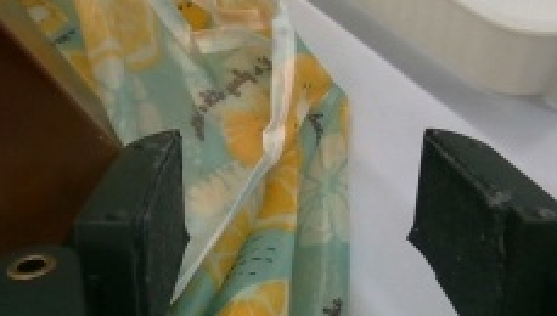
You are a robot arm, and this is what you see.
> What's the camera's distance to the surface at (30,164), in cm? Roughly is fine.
From the lens, the surface at (30,164) is about 11 cm away.
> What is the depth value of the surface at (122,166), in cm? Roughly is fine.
From the viewpoint of this photo, the surface at (122,166) is 9 cm away.
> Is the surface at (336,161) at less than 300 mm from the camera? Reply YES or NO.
YES
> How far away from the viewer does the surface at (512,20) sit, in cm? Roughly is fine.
Seen from the camera, the surface at (512,20) lies at a depth of 16 cm.
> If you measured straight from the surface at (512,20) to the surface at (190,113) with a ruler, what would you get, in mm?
The straight-line distance between the surface at (512,20) and the surface at (190,113) is 103 mm.
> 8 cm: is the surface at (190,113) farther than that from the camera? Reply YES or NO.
YES
